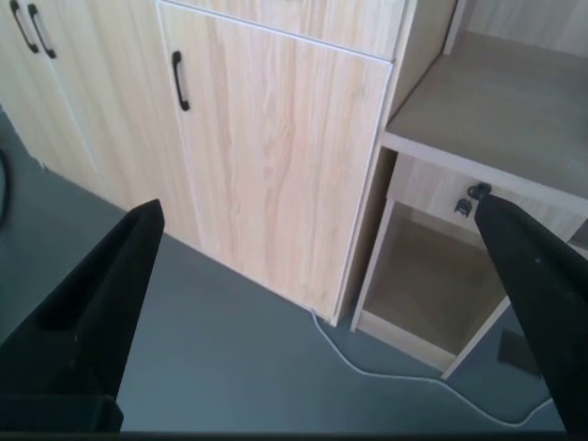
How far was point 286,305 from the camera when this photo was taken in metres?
1.127

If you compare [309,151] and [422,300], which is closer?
[309,151]

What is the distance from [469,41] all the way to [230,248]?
71.1 centimetres

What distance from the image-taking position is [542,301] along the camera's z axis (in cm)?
9.9

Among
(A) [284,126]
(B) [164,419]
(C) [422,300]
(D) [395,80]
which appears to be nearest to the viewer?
(D) [395,80]

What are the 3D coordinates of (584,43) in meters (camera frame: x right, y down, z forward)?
(0.546, -0.333, 0.777)

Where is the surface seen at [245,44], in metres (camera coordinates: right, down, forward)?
(-0.076, -0.276, 0.634)

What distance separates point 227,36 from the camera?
64.0cm

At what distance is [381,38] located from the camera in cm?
53.2

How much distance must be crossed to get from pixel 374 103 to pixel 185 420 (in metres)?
0.821

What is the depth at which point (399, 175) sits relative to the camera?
0.663 m

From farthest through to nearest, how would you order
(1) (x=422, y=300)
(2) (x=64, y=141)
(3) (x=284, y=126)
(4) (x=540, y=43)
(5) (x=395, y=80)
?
(2) (x=64, y=141), (1) (x=422, y=300), (4) (x=540, y=43), (3) (x=284, y=126), (5) (x=395, y=80)

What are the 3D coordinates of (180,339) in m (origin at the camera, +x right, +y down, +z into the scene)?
(-0.303, 0.321, 1.059)

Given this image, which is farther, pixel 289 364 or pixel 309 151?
pixel 289 364

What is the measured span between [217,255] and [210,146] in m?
0.376

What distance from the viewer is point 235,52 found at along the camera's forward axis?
0.652 metres

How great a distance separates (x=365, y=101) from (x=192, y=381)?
78.9 cm

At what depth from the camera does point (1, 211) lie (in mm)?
1318

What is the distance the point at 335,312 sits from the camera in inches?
39.55

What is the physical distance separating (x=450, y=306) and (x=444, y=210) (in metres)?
0.457

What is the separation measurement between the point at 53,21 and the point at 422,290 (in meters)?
1.055

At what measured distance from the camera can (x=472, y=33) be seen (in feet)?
2.761

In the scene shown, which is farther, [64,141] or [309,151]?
[64,141]
